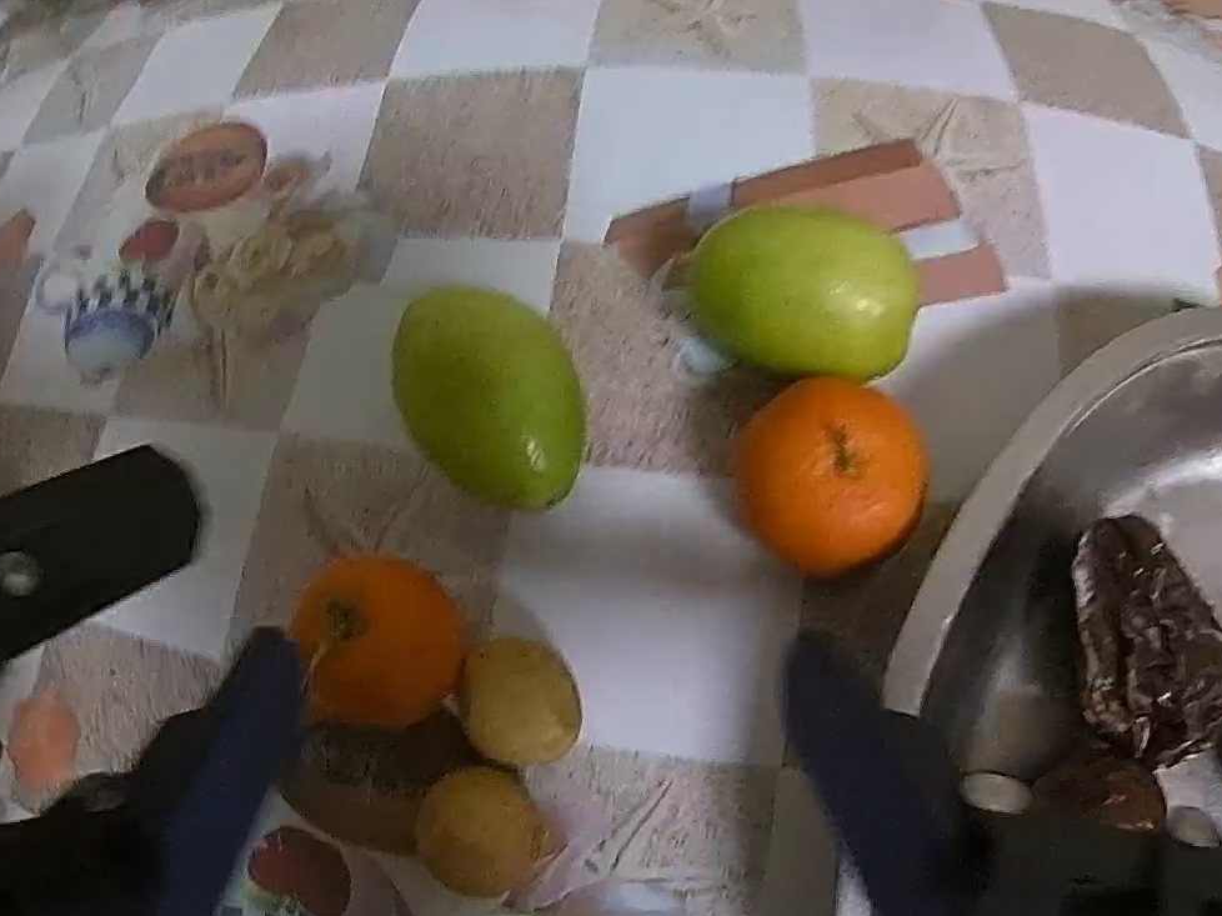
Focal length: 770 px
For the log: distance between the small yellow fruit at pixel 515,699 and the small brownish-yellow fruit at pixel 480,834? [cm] 2.8 centimeters
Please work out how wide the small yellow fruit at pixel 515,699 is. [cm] 2.4 centimeters
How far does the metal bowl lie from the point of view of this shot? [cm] 13.6 centimeters
